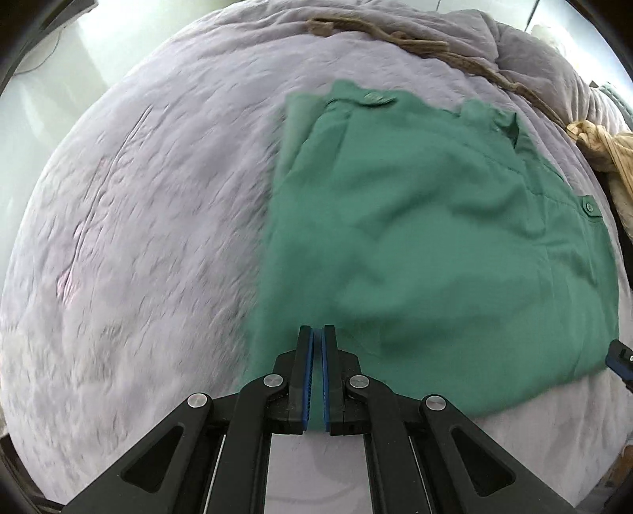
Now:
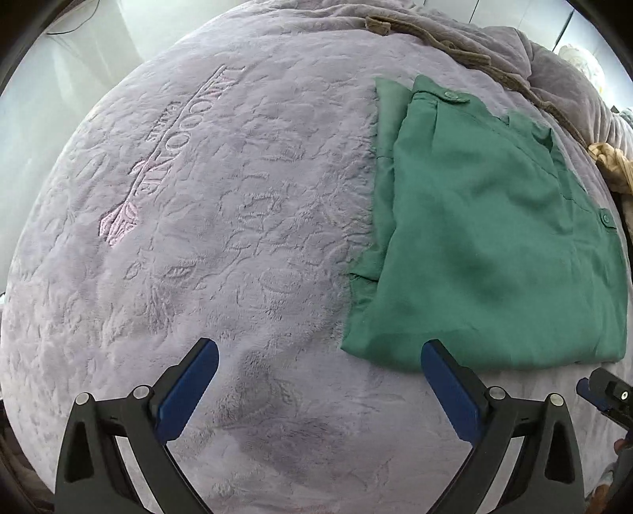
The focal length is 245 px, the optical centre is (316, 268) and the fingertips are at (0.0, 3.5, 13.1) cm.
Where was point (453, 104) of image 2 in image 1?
[375, 107]
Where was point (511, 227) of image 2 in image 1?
[449, 248]
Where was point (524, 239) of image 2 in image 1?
[469, 260]
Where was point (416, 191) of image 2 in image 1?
[302, 236]
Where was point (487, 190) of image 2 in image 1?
[414, 209]
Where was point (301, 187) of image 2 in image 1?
[195, 244]
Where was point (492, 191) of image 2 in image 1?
[423, 209]
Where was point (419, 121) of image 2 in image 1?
[319, 143]
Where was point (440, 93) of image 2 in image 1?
[358, 97]
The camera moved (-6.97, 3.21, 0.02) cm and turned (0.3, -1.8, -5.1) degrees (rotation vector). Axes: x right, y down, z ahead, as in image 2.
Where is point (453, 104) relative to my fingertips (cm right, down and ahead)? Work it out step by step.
Same point in image 1: (375, 107)
Lens distortion: too large to triangulate
Depth: about 18.0 cm
Right of the camera: about 14.2 cm
Down from the camera: about -16.9 cm
Offset = (right, down, depth) - fingertips = (14.2, -16.9, 18.0) - (0.0, 3.5, 13.1) = (14.2, -20.4, 4.9) cm
Would the fingertips close on that exact spot? no
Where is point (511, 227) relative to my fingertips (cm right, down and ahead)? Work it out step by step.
Same point in image 1: (449, 248)
Lens distortion: too large to triangulate
Depth: about 15.4 cm
Right of the camera: about 16.3 cm
Down from the camera: about -3.4 cm
Offset = (right, down, depth) - fingertips = (16.3, -3.4, 15.4) - (0.0, 3.5, 13.1) = (16.3, -6.9, 2.3) cm
Would the fingertips close on that exact spot? no
